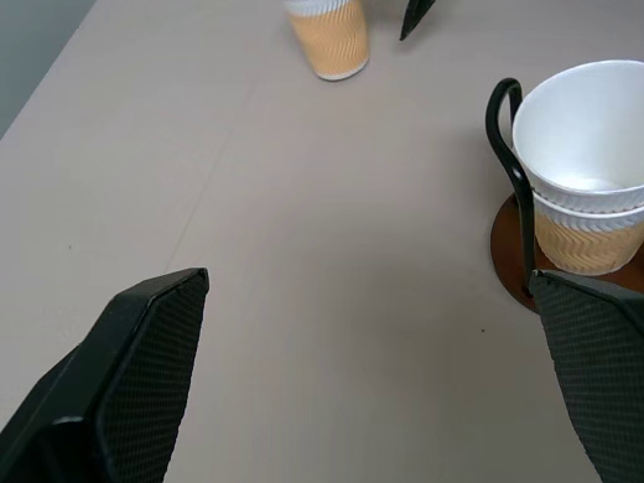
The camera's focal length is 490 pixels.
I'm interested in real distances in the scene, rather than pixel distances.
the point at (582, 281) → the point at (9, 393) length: 499 mm.
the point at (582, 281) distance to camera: 89 mm.
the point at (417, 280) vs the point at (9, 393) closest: The point at (417, 280).
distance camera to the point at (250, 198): 430 mm.
